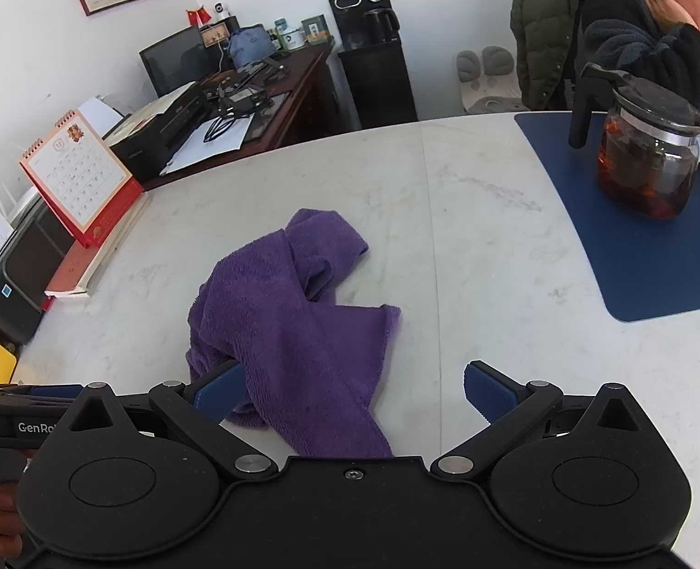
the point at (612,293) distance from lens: 9.6 inches
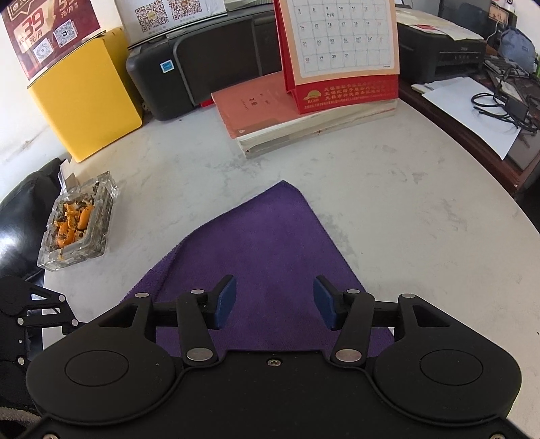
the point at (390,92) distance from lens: 12.4 inches
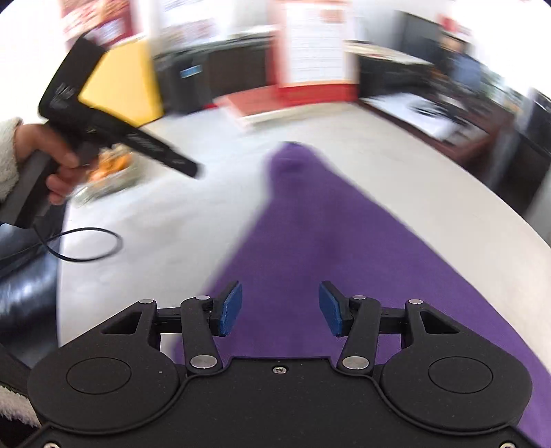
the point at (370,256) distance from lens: 10.1 inches
